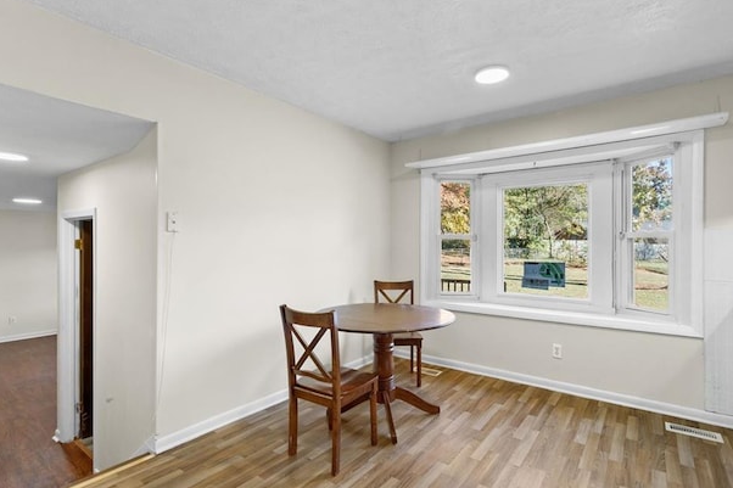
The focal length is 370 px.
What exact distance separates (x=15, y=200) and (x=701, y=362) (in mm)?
8400

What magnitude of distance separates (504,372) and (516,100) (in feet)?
8.13

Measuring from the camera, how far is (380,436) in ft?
8.12

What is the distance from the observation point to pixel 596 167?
3344 millimetres

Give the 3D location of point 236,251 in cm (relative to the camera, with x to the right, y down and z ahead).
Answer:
(-97, 5, 272)

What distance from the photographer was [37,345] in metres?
6.28

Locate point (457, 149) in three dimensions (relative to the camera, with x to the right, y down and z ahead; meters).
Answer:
(0.93, -0.98, 3.78)

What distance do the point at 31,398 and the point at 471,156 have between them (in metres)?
5.63

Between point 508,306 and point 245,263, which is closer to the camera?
point 245,263

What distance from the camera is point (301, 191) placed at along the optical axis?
324cm

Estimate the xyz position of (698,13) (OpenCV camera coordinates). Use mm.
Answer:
(1704, -1184, 1889)

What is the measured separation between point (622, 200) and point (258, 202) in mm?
3122

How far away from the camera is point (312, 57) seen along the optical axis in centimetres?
232

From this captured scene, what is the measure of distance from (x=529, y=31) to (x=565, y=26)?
0.18 metres

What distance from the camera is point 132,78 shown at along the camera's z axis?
214cm

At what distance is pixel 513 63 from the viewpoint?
7.95 ft

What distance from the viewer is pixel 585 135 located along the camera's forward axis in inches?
120

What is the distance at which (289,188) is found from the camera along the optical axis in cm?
313

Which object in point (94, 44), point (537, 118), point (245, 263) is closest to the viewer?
point (94, 44)

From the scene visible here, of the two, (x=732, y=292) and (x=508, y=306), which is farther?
(x=508, y=306)

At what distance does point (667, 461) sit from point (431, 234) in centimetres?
259

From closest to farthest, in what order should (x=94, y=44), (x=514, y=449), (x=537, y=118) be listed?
(x=94, y=44) < (x=514, y=449) < (x=537, y=118)

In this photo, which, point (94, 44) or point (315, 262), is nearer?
point (94, 44)
